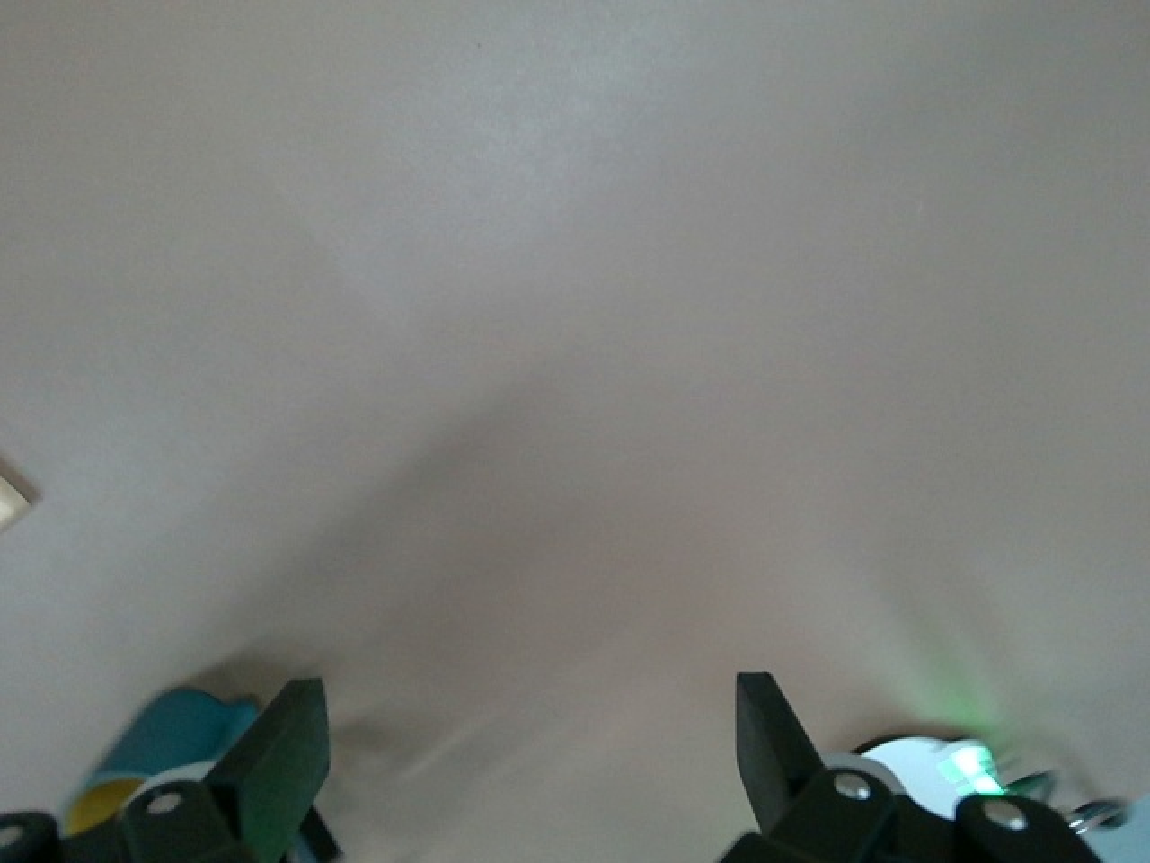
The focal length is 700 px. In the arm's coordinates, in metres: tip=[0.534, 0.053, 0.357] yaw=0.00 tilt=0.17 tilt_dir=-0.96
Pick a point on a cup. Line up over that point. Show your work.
Cup: pixel (171, 738)
Where the gripper would land: (512, 393)
Error right in the image ≈ -0.244 m
Error up in the image ≈ -0.218 m
Image right, in the arm's axes = (cos(yaw), sin(yaw)) = (cos(0.00), sin(0.00)) = (1.000, 0.000)
Image up, in the arm's axes = (-sin(yaw), cos(yaw)) = (0.000, 1.000)
Move = error right * image right + error up * image up = -0.244 * (1.000, 0.000) + (-0.218) * (0.000, 1.000) = (-0.244, -0.218) m
New position = tip + move = (0.534, 0.053) + (-0.244, -0.218) = (0.290, -0.165) m
Distance to move = sqrt((-0.244)^2 + (-0.218)^2) = 0.327 m
Lined up before moving (within 0.02 m)? 0.327 >= 0.02, so no
